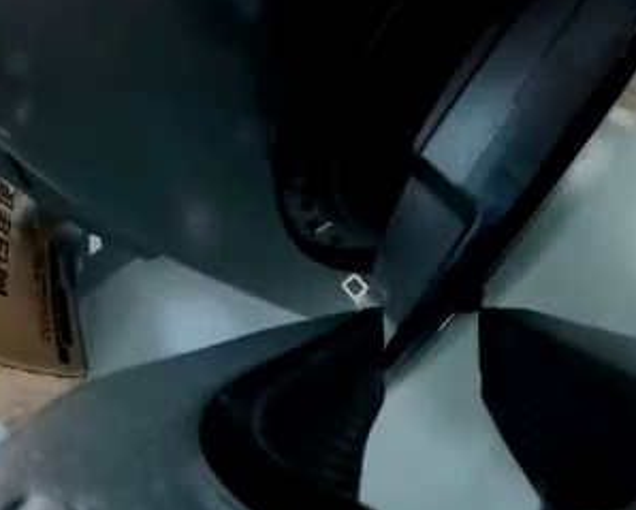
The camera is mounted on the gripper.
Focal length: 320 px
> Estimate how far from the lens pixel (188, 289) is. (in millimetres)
847 mm
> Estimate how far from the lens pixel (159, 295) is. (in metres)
0.866 m
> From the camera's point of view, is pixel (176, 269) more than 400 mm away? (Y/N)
Y
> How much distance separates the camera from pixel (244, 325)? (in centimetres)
77.4 cm
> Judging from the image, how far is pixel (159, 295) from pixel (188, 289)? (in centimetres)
9.2 cm
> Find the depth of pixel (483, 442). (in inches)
21.8 in
